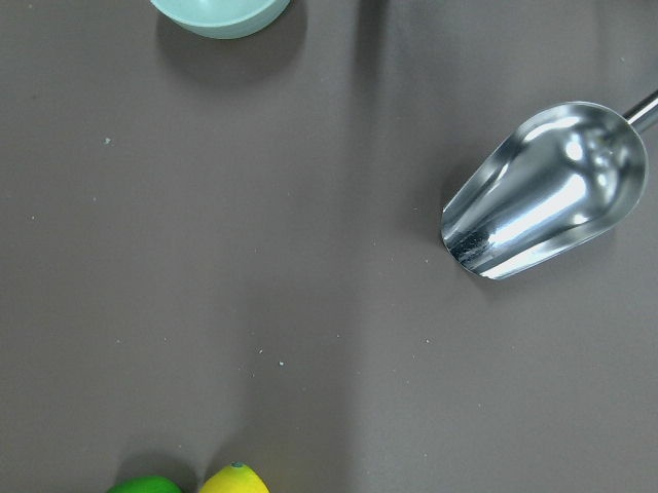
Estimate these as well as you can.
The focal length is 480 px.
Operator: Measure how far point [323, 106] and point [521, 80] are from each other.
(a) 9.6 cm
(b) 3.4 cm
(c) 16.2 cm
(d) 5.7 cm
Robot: c
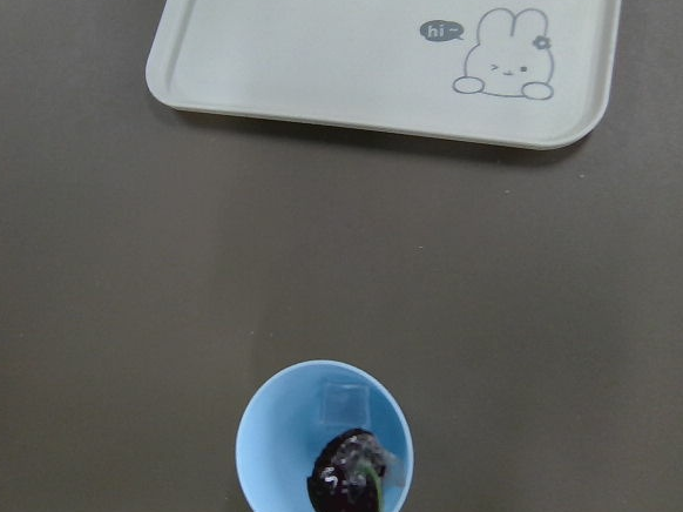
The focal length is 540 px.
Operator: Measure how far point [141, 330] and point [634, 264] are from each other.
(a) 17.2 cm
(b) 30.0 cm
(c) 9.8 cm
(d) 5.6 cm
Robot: b
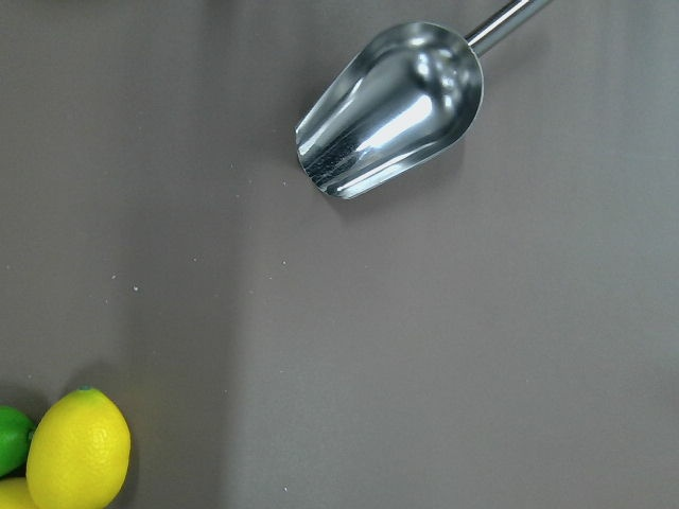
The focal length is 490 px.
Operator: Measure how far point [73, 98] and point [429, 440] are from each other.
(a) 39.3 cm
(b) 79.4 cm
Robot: a
